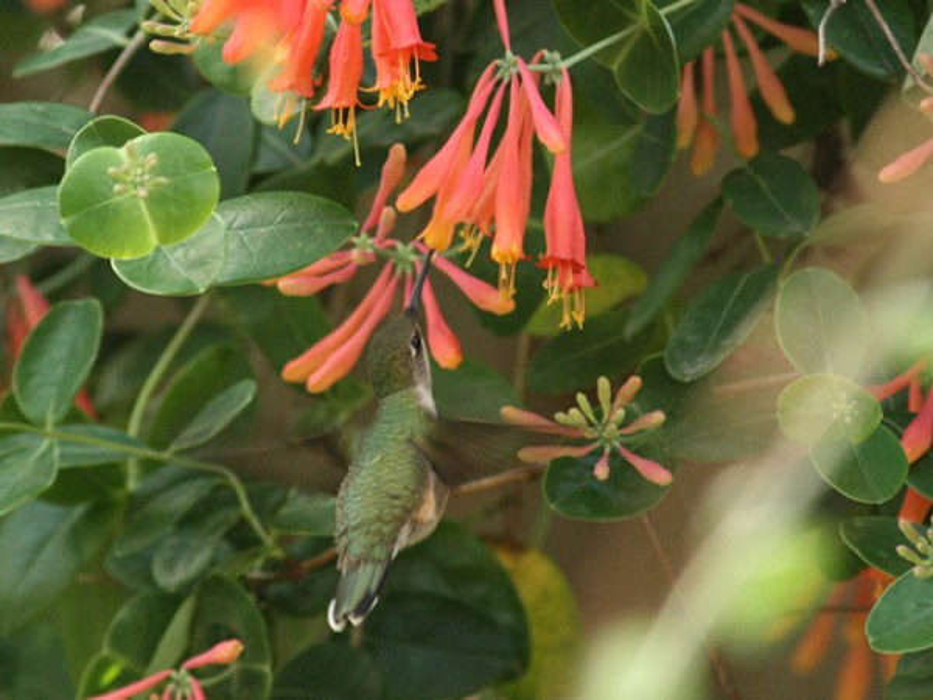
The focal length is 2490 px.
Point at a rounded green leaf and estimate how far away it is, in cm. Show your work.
Location: (139, 195)
Edges: (61, 217), (215, 171)
Size in the image = √((215 - 61)² + (217 - 171)²) = 161 px
True size ≈ 3.4 cm
Distance = focal length · true size / size in the image = 2490 · 3.4 / 161 = 52.6 cm
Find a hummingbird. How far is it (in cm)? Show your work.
Location: (401, 465)
Edges: (358, 624), (433, 254)
Size in the image = √((433 - 358)² + (624 - 254)²) = 378 px
True size ≈ 9.2 cm
Distance = focal length · true size / size in the image = 2490 · 9.2 / 378 = 60.6 cm
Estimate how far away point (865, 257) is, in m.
0.660
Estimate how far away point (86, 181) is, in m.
0.531
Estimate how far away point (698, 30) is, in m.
0.593
